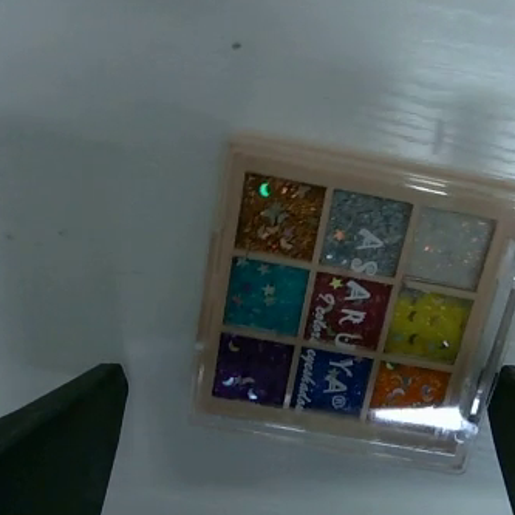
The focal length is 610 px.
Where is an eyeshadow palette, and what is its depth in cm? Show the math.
Pixel: (364, 274)
Endpoints: (206, 272), (505, 330)
Size in pixels = √((505 − 206)² + (330 − 272)²) = 305 px
Physical size ≈ 7.3 cm
Depth = focal length × physical size / size in pixels = 610 × 7.3 / 305 = 14.6 cm
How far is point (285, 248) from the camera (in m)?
0.139
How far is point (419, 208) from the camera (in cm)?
13.7
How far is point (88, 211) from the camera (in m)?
0.138
